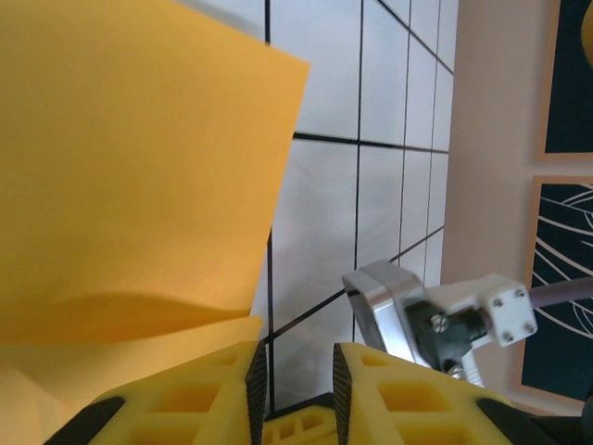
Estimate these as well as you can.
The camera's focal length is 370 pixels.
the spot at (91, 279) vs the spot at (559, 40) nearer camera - The spot at (91, 279)
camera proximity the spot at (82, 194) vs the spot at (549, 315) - The spot at (82, 194)
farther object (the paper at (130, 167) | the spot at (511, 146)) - The spot at (511, 146)
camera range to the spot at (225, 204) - 14.7 centimetres
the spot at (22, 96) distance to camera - 8.8 centimetres
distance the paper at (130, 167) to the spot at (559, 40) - 55.9 centimetres
